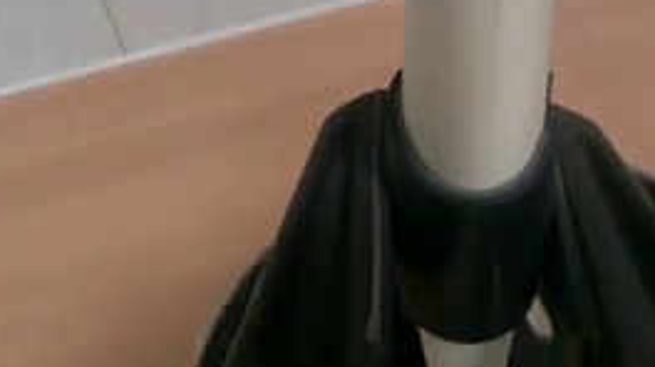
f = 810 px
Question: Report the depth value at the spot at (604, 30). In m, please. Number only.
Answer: 0.592

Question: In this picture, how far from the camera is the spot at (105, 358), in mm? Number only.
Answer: 434

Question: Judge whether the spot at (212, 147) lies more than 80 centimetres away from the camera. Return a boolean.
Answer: false

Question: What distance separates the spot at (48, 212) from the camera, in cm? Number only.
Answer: 52.3

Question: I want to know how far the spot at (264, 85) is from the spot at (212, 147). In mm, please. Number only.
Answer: 70

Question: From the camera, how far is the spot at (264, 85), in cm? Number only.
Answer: 59.0

